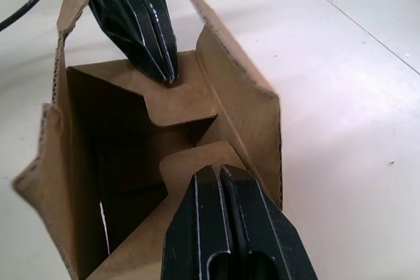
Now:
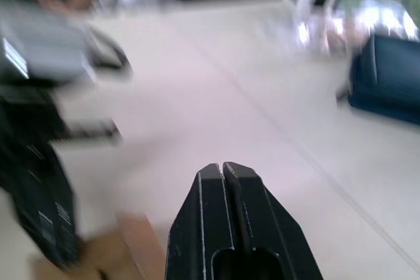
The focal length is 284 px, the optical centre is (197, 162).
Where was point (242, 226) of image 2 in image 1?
on the gripper
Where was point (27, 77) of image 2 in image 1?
out of view
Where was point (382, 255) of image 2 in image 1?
out of view
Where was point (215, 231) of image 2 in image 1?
on the gripper
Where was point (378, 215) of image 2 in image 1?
out of view
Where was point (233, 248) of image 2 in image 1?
on the gripper
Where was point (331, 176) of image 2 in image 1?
[402, 48]
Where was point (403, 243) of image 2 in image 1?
out of view
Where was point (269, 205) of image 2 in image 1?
on the gripper
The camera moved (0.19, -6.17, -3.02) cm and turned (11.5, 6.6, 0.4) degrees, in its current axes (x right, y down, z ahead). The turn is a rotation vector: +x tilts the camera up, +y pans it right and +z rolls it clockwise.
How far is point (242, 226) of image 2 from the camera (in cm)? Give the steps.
Same point in image 1: it moves with the camera, so can't triangulate
Depth ≈ 6.5 cm
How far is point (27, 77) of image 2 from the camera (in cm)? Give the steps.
Same point in image 1: out of view, so can't triangulate
Depth ≈ 13.5 cm
